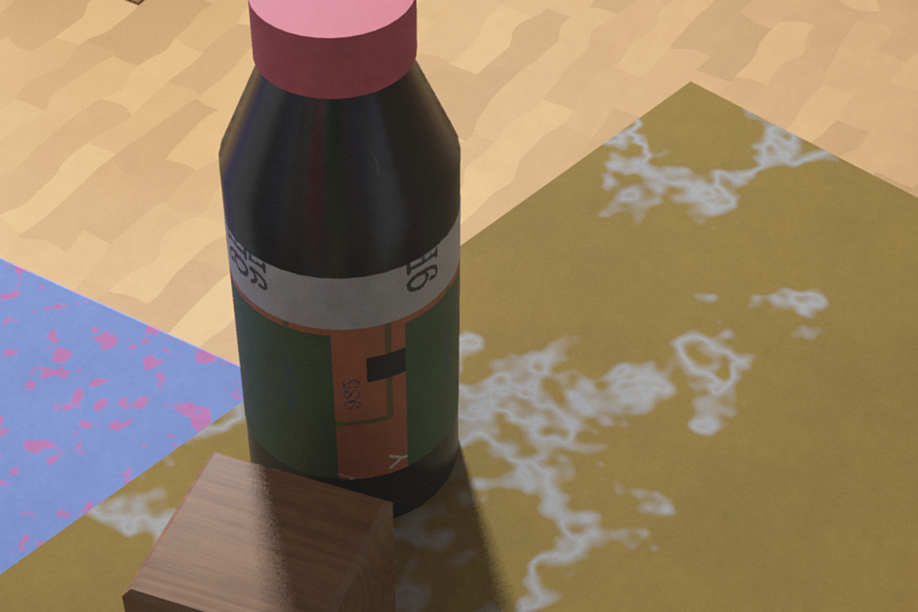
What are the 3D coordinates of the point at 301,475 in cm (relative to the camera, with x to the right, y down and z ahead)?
(-3.3, 3.5, 38.5)

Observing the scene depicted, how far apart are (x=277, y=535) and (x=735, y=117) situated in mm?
211

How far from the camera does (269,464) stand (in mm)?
390

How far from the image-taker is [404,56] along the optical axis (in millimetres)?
328

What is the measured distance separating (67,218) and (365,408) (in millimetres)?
1569

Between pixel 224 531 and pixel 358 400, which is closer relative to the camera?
pixel 224 531

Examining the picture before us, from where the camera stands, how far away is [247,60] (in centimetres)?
208.7

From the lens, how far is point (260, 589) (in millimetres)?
333

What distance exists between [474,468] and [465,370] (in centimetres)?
3.0

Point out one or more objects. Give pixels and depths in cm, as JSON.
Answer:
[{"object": "bottle", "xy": [345, 250], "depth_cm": 33.9}]

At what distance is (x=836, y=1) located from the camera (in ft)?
7.153

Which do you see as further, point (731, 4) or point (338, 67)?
point (731, 4)

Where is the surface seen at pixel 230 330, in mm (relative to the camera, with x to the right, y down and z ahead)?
(-219, 24, 1768)

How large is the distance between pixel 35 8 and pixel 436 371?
1.887 metres

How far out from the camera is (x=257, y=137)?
33.6 centimetres

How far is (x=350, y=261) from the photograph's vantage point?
341mm

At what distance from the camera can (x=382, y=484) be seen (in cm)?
38.6
